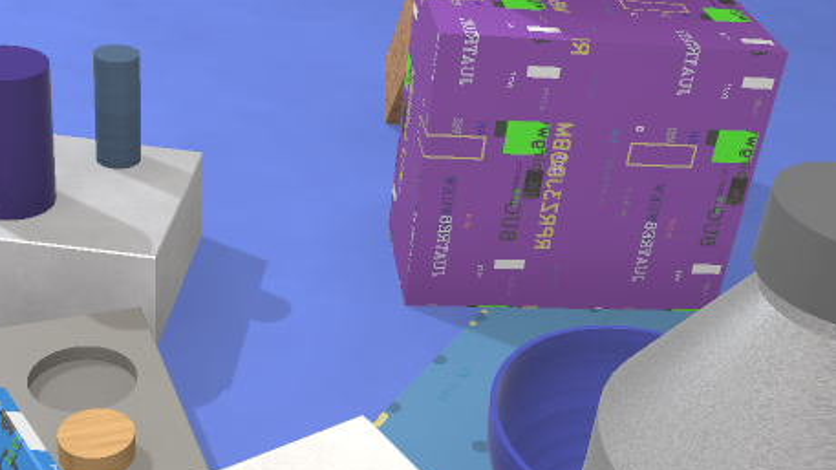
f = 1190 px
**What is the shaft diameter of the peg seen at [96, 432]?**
roughly 20 millimetres

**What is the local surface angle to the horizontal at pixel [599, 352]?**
roughly 84 degrees

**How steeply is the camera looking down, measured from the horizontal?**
roughly 31 degrees

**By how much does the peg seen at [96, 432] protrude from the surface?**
roughly 7 millimetres

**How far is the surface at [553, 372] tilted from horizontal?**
roughly 78 degrees

